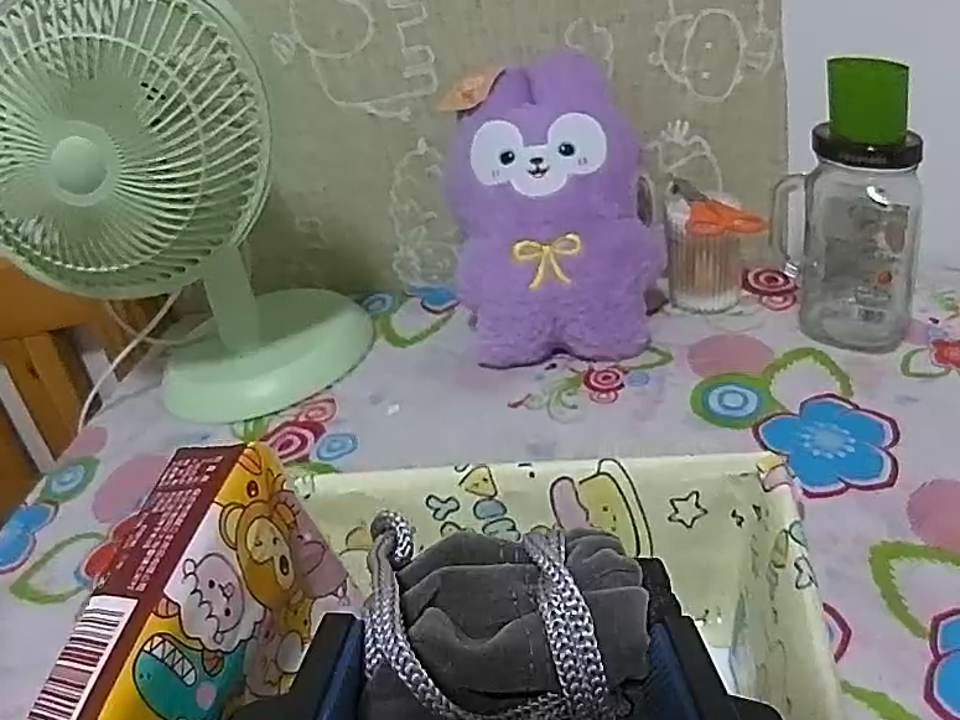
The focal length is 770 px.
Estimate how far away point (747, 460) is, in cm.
24.8
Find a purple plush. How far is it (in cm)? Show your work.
Pixel: (558, 263)
Edge pixels: (456, 217), (635, 200)
Apparent size = sqrt((635 - 456)^2 + (217 - 200)^2) = 180 px
Real size ≈ 11.9 cm
Distance = focal length * real size / apparent size = 770 * 11.9 / 180 = 50.9 cm
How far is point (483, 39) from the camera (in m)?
0.507
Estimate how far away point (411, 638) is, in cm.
11.3
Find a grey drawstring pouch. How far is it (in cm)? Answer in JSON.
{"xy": [502, 654], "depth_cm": 11.3}
